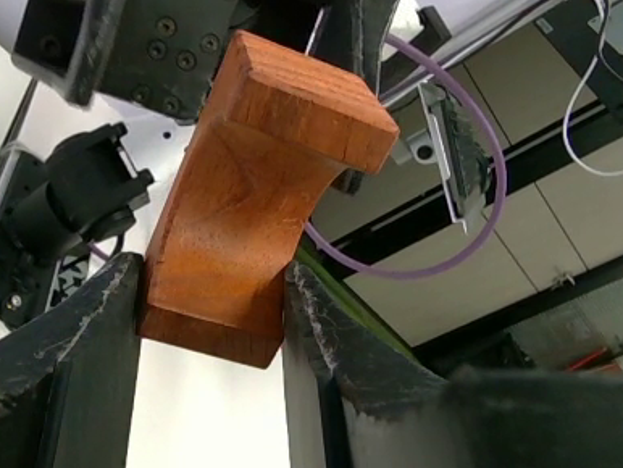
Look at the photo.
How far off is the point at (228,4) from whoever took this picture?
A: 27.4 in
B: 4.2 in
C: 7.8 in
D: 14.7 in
C: 7.8 in

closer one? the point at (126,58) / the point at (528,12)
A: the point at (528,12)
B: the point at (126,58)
B: the point at (126,58)

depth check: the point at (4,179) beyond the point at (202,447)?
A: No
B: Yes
A: No

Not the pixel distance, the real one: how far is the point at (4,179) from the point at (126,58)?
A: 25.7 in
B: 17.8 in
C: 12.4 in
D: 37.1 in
B: 17.8 in

